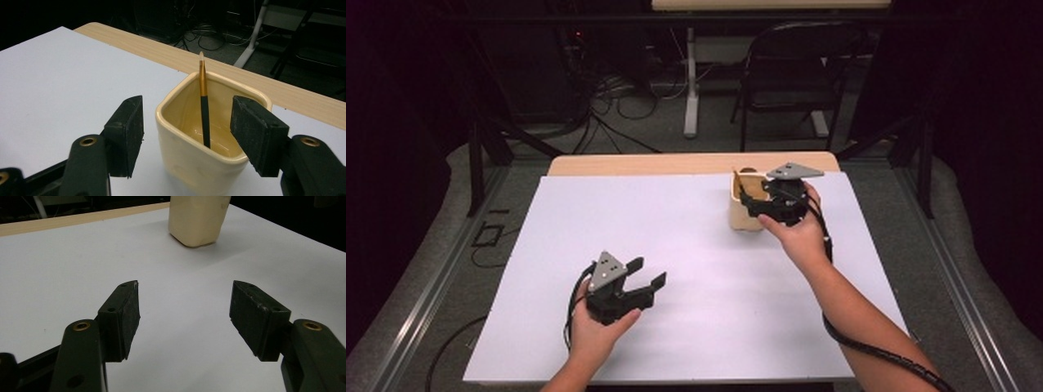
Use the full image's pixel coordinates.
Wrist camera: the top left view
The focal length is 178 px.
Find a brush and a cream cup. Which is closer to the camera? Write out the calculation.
Brush: at (202, 101), depth ≈ 17.5 cm
Cream cup: at (204, 162), depth ≈ 13.0 cm
Comparison: 13.0 < 17.5
Closer: cream cup
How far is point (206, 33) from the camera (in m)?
1.784
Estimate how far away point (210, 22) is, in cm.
177.8
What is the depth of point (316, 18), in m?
0.981
